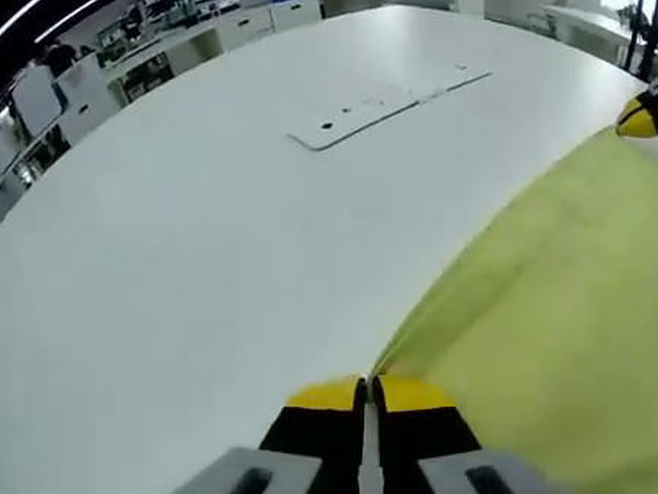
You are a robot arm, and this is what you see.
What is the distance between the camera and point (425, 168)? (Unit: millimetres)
about 218 millimetres
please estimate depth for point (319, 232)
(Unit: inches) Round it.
about 8 inches
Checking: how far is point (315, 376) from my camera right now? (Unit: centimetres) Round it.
about 14 centimetres
